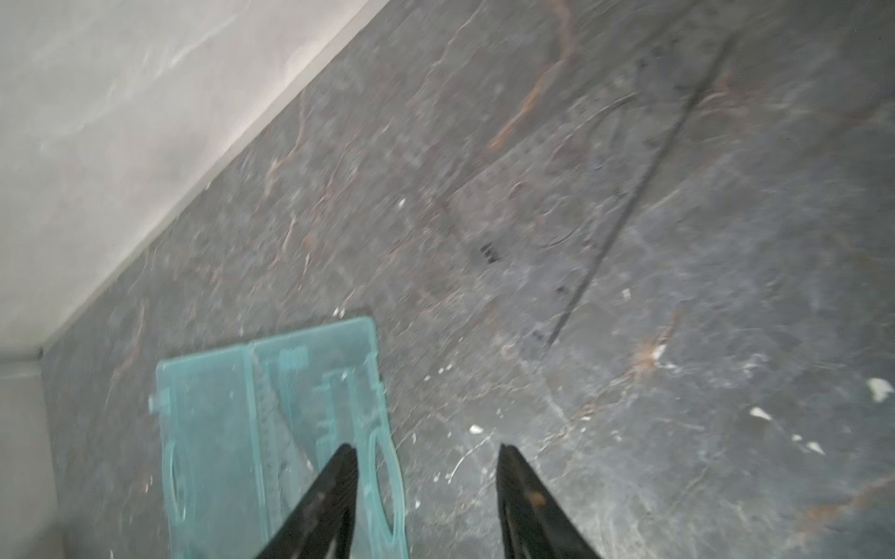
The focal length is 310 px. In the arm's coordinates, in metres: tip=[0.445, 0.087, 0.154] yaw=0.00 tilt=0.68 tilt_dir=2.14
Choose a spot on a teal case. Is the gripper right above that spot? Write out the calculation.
Teal case: at (209, 435)
Spot straight below the gripper: (512, 373)
Error right in the picture: about -0.331 m
Error up in the picture: about -0.087 m
Picture right, in the arm's axes = (cos(yaw), sin(yaw)) = (cos(0.00), sin(0.00)) = (1.000, 0.000)
Picture up, in the arm's axes = (-sin(yaw), cos(yaw)) = (0.000, 1.000)
Move = error right * picture right + error up * picture up = -0.331 * (1.000, 0.000) + (-0.087) * (0.000, 1.000) = (-0.331, -0.087) m
New position = tip + move = (0.445, 0.087) + (-0.331, -0.087) = (0.114, 0.000) m
Length of the move = sqrt((-0.331)^2 + (-0.087)^2) = 0.342 m
Lined up (within 0.02 m)? 0.342 >= 0.02, so no
